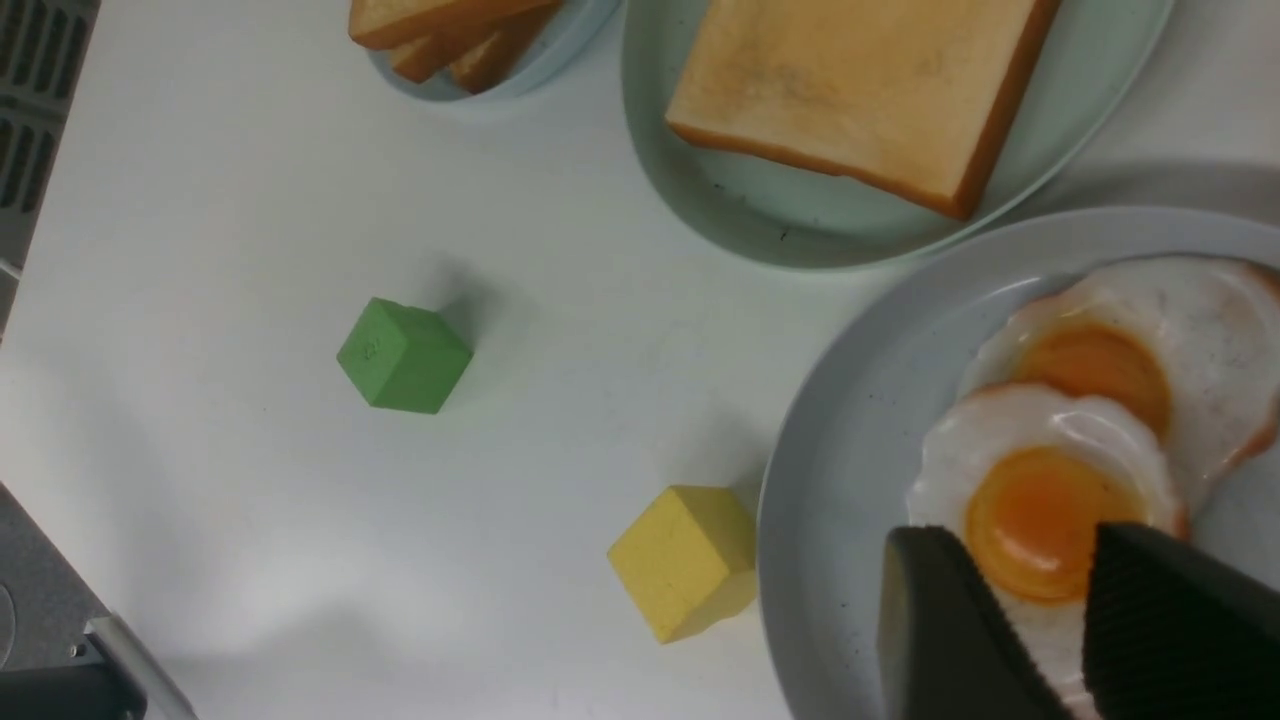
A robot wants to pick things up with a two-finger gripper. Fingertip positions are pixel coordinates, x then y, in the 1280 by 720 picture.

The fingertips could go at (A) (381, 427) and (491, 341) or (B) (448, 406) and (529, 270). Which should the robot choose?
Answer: A

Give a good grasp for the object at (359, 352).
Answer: [[391, 430], [471, 306]]

